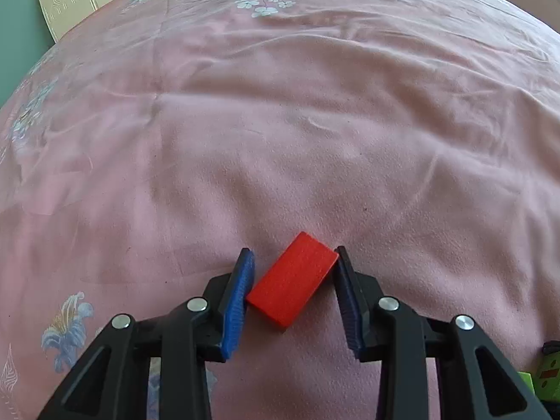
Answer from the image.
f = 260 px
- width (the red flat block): 0.020 m
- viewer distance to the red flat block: 0.098 m
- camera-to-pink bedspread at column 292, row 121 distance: 0.167 m
